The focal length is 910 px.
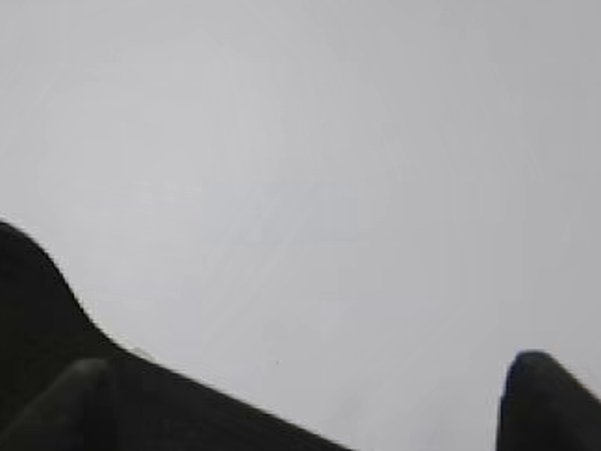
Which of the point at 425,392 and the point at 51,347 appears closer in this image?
the point at 425,392

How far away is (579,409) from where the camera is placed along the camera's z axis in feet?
0.329

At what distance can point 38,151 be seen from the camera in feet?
1.091

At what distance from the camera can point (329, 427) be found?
0.303 metres

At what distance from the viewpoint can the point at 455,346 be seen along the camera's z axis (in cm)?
31.0

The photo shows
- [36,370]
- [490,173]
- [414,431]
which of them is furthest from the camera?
[36,370]

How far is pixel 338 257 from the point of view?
0.320m

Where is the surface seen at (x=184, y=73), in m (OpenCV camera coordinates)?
(-0.043, -0.057, 0.342)

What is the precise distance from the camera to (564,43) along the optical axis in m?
0.345

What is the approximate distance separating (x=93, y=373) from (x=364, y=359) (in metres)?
0.206

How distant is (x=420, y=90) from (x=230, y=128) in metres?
0.072

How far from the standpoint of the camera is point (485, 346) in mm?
310

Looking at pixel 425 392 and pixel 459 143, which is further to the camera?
pixel 459 143

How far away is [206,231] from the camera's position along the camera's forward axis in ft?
1.060

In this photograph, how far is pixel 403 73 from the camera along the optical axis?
342 millimetres

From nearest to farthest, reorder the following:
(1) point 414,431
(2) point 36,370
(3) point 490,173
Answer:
(1) point 414,431
(3) point 490,173
(2) point 36,370

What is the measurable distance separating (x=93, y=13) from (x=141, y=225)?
0.087 meters

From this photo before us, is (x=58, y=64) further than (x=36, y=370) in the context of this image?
No

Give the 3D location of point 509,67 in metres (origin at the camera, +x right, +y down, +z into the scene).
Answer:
(0.079, -0.059, 0.342)

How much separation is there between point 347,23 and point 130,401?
0.715 m

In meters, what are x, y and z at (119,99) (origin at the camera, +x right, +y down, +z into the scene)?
(-0.067, -0.046, 0.338)

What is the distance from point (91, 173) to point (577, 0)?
0.195 meters
